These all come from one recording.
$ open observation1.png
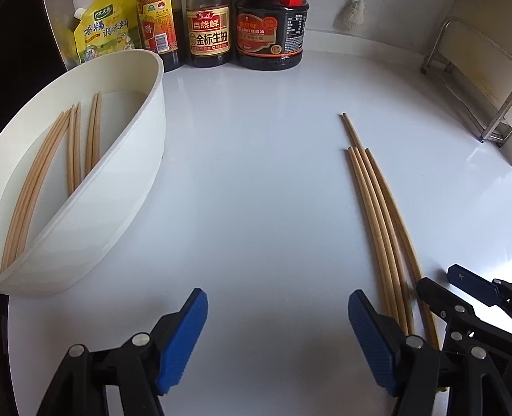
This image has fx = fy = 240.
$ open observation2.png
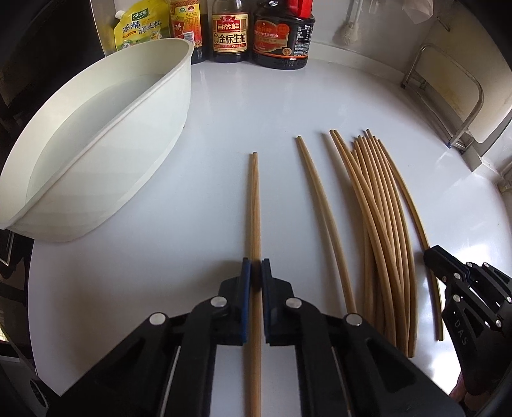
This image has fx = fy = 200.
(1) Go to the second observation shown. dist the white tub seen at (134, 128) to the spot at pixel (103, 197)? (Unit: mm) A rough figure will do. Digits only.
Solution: 53
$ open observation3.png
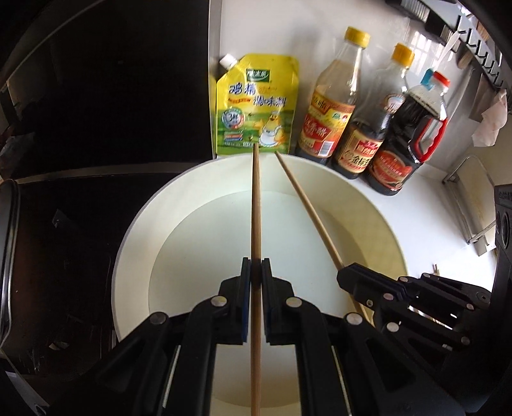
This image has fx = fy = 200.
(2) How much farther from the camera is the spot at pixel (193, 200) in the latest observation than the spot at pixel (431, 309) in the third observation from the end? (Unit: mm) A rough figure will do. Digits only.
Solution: 98
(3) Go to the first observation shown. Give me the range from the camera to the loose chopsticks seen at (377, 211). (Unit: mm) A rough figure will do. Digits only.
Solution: 184
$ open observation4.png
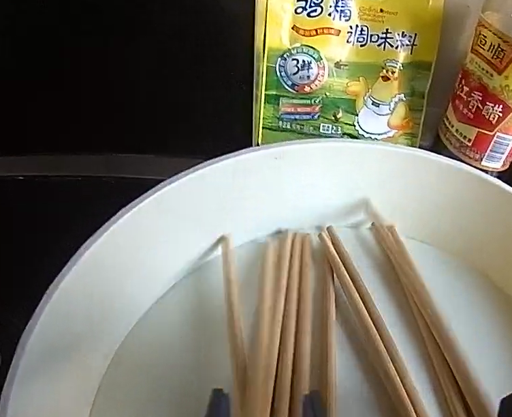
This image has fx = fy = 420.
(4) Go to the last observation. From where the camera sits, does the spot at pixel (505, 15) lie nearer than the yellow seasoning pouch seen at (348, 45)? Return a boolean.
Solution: True
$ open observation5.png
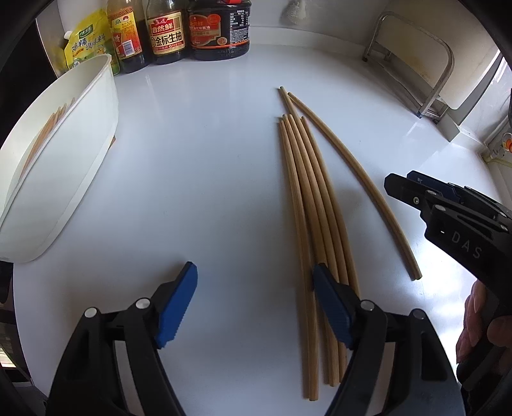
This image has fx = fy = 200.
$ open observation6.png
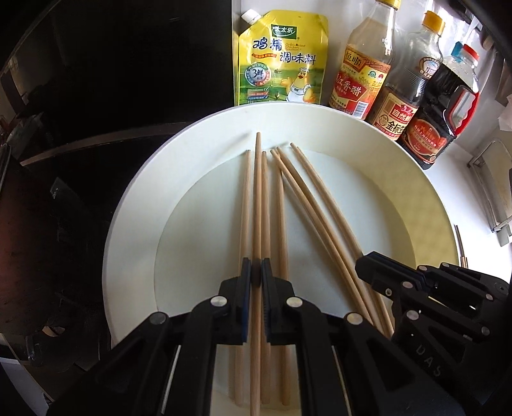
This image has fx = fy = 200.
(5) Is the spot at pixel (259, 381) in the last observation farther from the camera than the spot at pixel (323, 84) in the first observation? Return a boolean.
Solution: False
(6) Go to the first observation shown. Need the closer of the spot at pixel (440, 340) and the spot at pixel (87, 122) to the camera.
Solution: spot at pixel (440, 340)
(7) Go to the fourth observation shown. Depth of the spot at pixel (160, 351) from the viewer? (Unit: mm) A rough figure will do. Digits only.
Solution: 188
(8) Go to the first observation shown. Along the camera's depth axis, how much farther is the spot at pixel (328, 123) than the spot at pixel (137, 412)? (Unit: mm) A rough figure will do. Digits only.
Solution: 206
